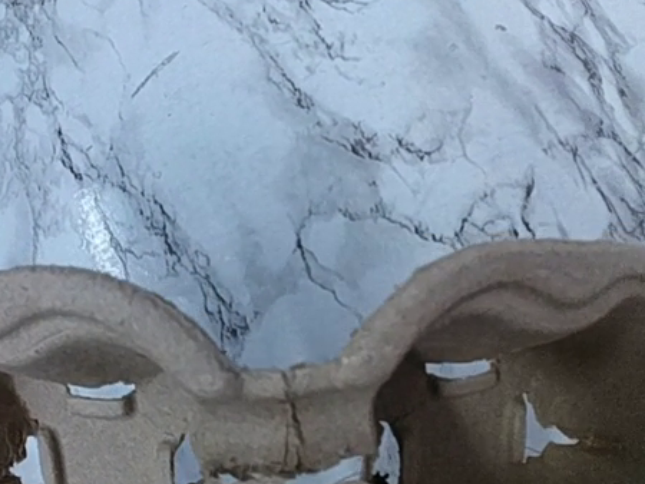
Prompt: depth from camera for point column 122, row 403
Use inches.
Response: 4

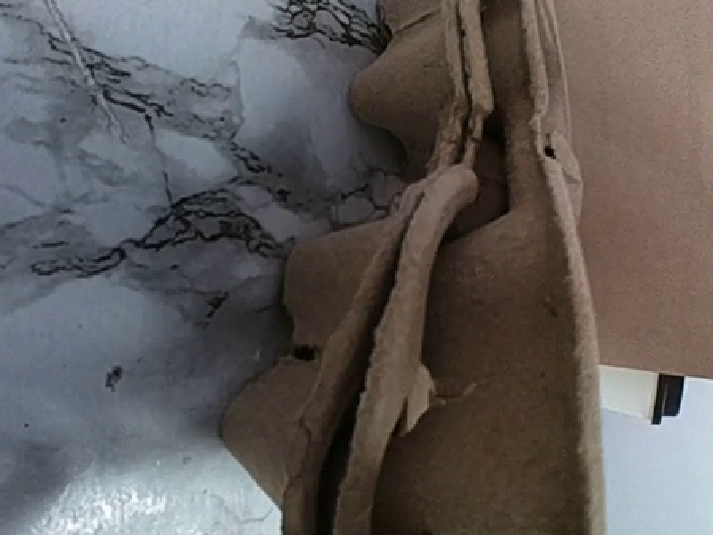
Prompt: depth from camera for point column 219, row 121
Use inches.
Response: 5

